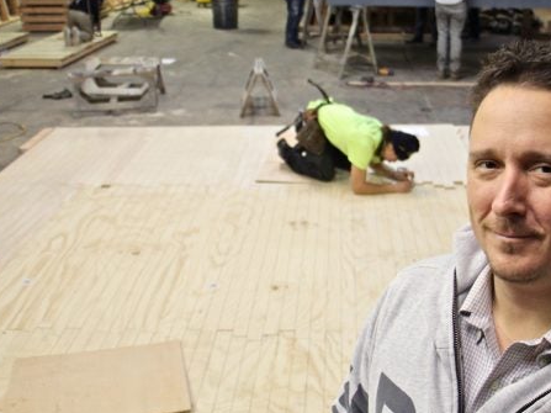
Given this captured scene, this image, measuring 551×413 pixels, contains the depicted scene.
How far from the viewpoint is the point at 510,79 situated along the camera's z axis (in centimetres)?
148

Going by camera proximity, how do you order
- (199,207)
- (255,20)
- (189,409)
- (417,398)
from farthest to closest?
(255,20) > (199,207) > (189,409) > (417,398)

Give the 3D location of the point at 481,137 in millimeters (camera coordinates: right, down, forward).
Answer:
(386, -129, 1484)

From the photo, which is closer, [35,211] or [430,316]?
[430,316]

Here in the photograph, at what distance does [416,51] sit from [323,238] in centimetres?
813

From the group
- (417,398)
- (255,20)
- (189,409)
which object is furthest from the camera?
(255,20)

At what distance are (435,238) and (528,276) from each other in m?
3.67

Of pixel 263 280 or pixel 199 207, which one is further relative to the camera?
pixel 199 207

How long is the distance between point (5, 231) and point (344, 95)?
5341 millimetres

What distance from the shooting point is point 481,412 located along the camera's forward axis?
1489 millimetres

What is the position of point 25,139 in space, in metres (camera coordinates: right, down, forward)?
(-2.50, -0.67, 8.27)

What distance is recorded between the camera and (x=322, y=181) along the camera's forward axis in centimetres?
606

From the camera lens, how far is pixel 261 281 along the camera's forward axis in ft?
15.0

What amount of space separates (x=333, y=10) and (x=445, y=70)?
2.46 m

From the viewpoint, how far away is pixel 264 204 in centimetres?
569

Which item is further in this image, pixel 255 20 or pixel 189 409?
pixel 255 20

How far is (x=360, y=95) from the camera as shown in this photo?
9800 millimetres

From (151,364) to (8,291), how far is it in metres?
1.21

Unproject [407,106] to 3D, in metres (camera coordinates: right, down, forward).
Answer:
(1.54, -1.16, 9.27)

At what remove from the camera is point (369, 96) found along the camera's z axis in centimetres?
973

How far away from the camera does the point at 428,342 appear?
1.63 m

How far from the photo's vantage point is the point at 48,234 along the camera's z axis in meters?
5.27

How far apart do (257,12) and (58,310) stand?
1319cm
